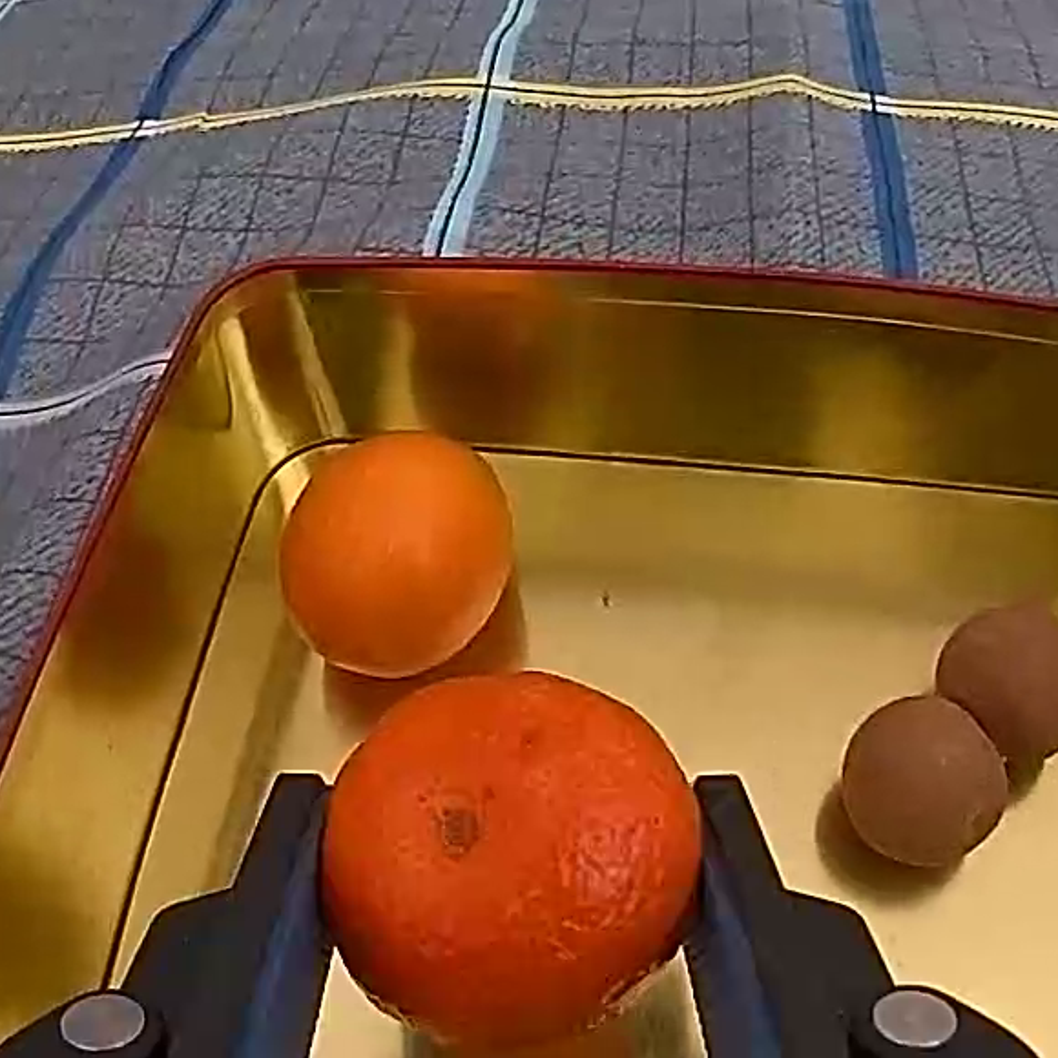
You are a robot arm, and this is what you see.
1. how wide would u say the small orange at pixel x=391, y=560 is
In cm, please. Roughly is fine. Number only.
4
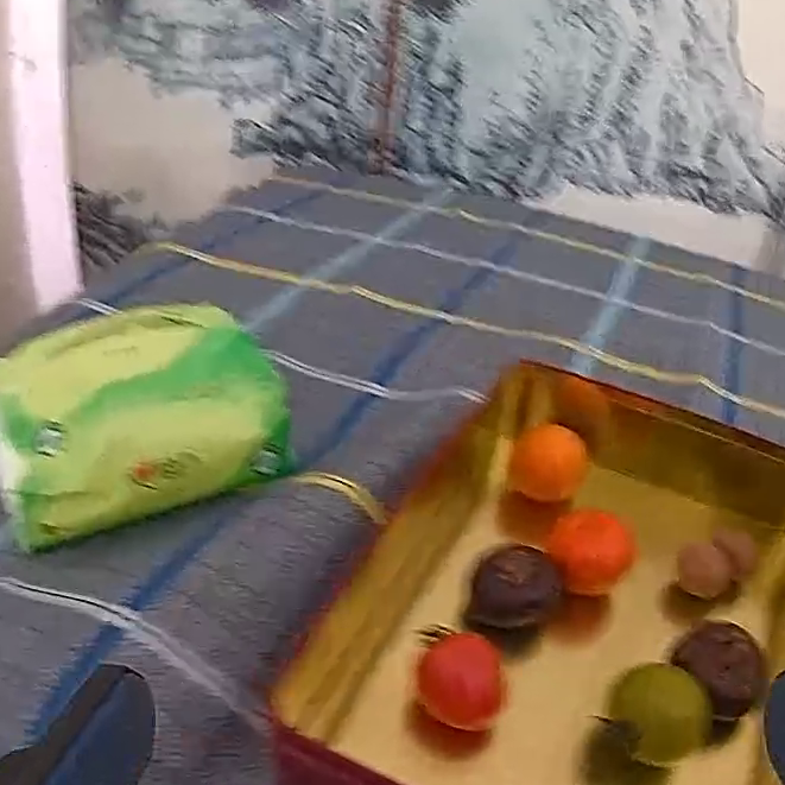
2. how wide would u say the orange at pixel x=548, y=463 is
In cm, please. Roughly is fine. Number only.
4
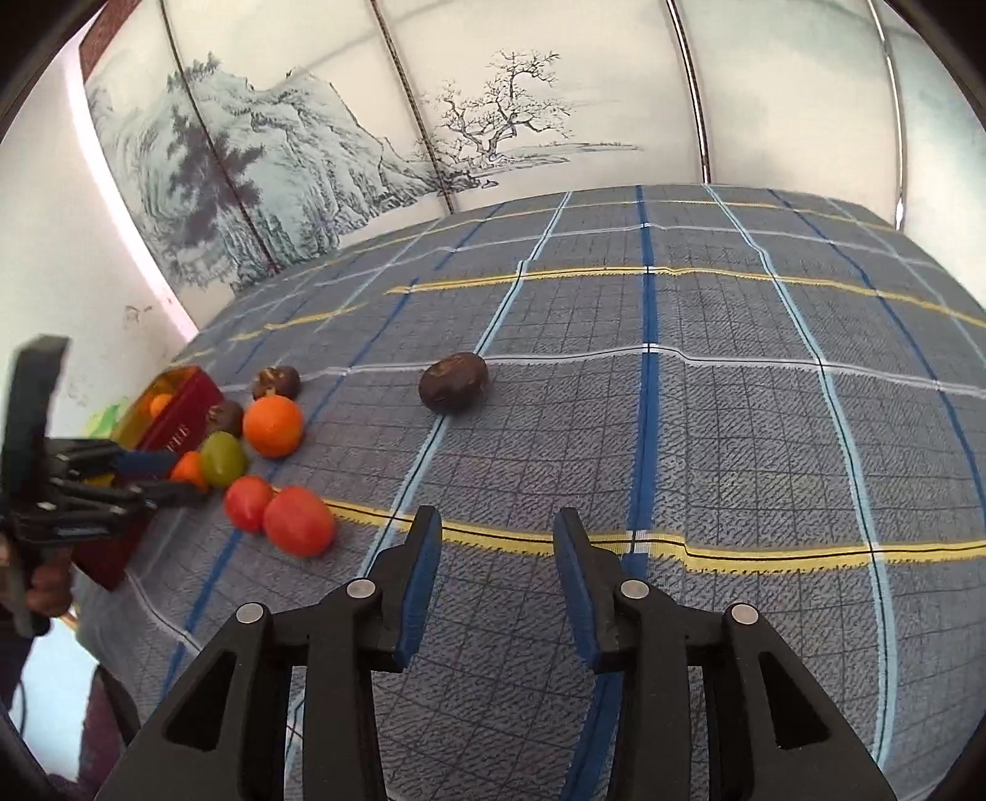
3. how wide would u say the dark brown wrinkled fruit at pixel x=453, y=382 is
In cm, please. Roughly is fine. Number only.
4
